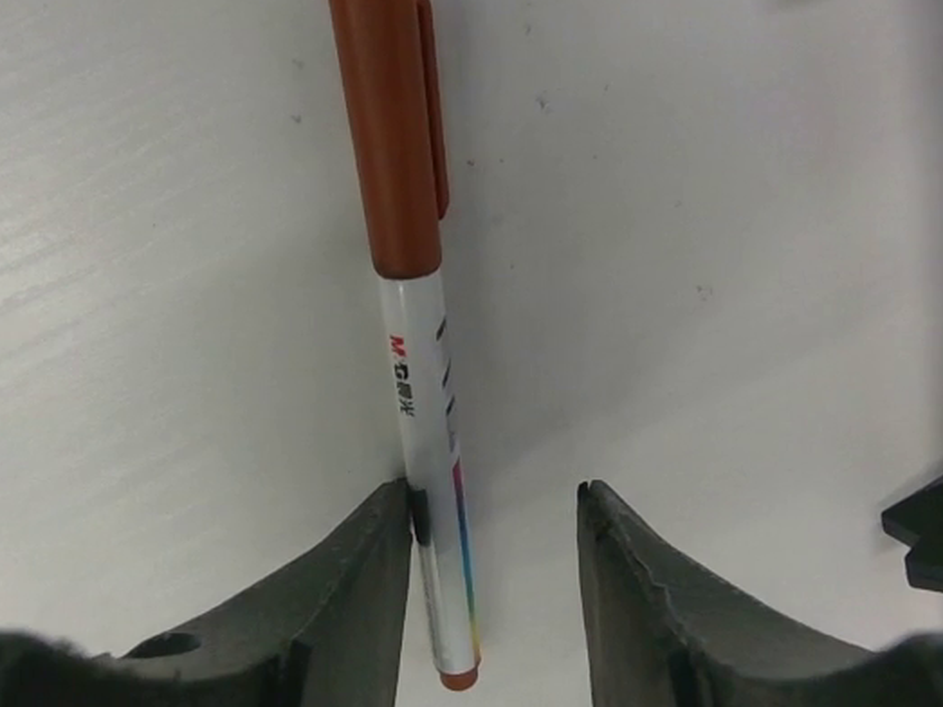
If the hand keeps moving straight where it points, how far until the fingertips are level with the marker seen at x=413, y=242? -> Approximately 1.2 cm
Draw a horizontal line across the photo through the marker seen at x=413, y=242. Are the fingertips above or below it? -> Below
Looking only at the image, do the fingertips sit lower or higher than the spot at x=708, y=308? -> Lower
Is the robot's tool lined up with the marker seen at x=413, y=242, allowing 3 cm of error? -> No
